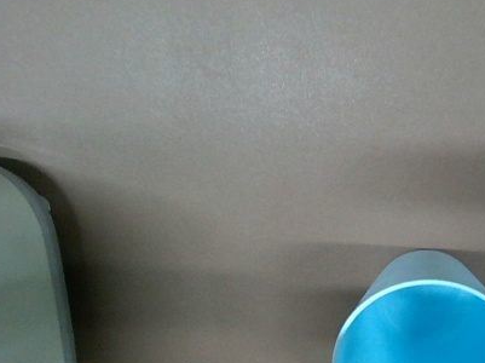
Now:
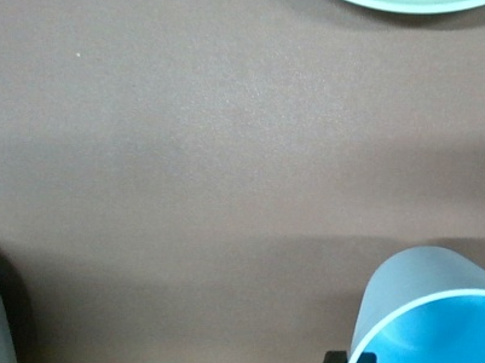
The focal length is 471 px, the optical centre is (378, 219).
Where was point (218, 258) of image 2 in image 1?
[267, 190]
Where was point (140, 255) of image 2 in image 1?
[190, 186]
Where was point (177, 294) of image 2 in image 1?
[224, 226]
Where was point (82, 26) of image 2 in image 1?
out of view
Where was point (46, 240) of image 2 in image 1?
[98, 167]
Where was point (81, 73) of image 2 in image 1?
[141, 0]
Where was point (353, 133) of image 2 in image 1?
[408, 69]
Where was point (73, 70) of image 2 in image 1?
out of view
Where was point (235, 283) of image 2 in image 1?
[282, 216]
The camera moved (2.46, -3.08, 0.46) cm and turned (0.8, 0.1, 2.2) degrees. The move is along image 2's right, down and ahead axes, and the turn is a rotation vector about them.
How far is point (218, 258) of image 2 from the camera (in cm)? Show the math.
Same point in image 1: (267, 190)
Lens distortion: small
With the camera's turn undone = (267, 190) rotated by (-0.8, -0.1, -2.2) degrees = (265, 201)
Shift in y = 201 − 258 = -57 px
Pixels from centre = 201 − 219 = -18 px
Depth = (focal length × move down − pixels from centre × move ahead) / shift = (471 × (-3.08) − (-18) × 0.46) / (-57) = (-1450.68 − (-8.28)) / (-57) = -1442.4 / (-57) = 25.3 cm
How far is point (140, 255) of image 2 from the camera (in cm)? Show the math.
Same point in image 1: (190, 186)
Lens distortion: small
With the camera's turn undone = (190, 186) rotated by (-0.8, -0.1, -2.2) degrees = (188, 200)
Shift in y = 200 − 255 = -55 px
Pixels from centre = 200 − 219 = -19 px
Depth = (focal length × move down − pixels from centre × move ahead) / shift = (471 × (-3.08) − (-19) × 0.46) / (-55) = (-1450.68 − (-8.74)) / (-55) = -1441.94 / (-55) = 26.2 cm
